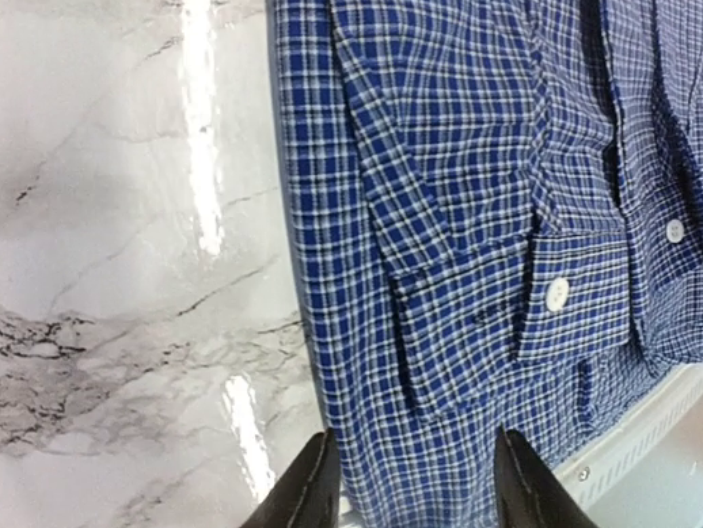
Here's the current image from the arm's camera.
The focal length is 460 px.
Q: Which way should a virtual pan shift the view, left or right, so that the white button at pixel column 559, row 288 drifts toward the centre?
A. left
B. right
A: B
Q: Would the white button at pixel column 559, row 288 have to move leftward in the picture to reach its centre?
A. no
B. yes
A: B
